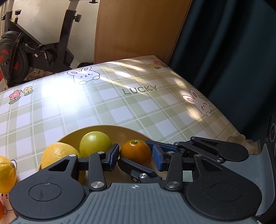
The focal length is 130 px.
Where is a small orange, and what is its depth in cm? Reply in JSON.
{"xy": [135, 151], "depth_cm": 13.8}
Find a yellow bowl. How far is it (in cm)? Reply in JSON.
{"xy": [110, 128], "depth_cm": 18.5}
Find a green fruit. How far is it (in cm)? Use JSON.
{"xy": [95, 142], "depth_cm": 14.5}
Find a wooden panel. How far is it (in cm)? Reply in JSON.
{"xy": [138, 29], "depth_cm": 38.2}
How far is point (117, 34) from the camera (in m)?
0.40
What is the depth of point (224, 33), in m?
0.27
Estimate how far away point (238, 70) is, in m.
0.26
